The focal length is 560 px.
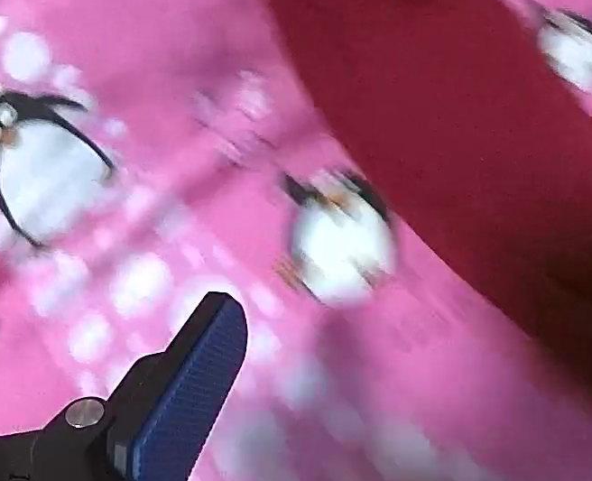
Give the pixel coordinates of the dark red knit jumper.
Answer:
[430, 49]

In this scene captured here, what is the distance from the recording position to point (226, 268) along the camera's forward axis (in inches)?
6.33

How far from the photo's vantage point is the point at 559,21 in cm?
20.7

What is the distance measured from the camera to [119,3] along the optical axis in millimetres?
172

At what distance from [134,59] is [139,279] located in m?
0.073

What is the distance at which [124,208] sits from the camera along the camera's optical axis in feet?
0.570

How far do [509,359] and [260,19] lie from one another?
0.140m

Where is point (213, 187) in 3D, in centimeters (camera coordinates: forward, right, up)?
(17.7, -2.7, 1.6)

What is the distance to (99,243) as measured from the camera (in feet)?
0.556

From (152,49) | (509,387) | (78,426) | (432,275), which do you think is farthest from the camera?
(152,49)

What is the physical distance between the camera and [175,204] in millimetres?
174

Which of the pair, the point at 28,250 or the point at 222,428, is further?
the point at 28,250

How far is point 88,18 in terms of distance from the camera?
0.169m

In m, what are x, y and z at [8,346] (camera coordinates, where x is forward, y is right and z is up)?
(0.156, -0.092, -0.036)

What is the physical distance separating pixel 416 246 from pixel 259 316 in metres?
0.049

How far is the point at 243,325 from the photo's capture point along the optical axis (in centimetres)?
12.4

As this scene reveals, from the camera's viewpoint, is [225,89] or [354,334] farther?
[225,89]

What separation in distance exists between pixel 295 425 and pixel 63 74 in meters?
0.129
